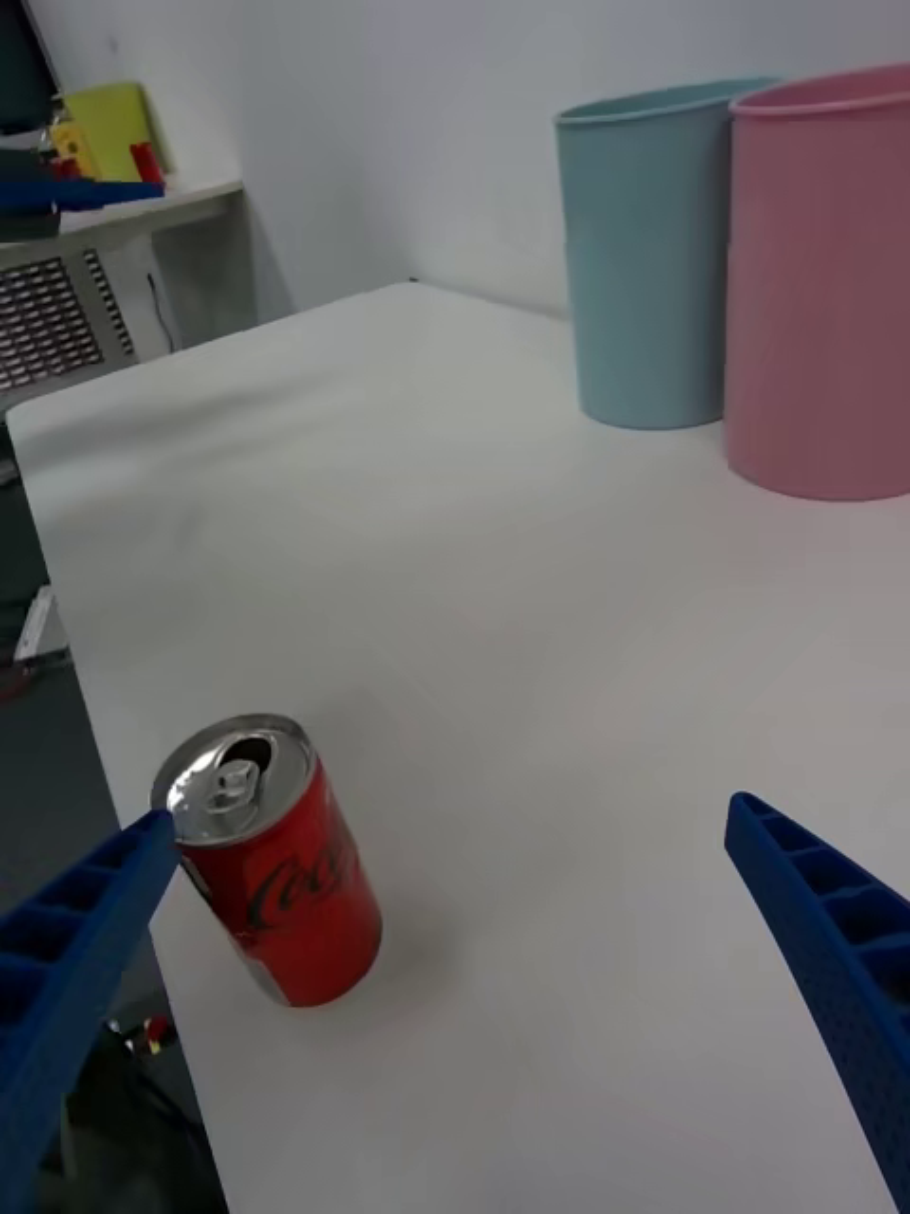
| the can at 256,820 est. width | 0.048 m |
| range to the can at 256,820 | 0.215 m |
